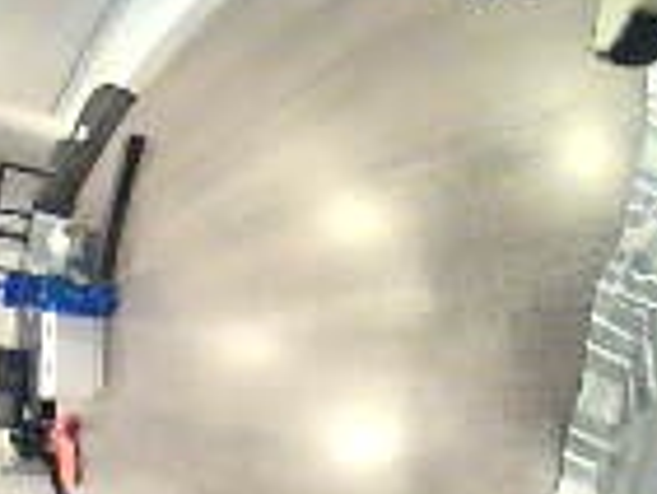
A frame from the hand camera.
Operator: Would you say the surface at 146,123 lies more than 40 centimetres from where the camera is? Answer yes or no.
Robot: yes
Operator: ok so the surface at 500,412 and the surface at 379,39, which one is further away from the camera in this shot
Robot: surface at 379,39
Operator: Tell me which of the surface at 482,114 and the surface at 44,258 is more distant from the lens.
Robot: surface at 44,258
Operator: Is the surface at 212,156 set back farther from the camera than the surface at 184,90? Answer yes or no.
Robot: no
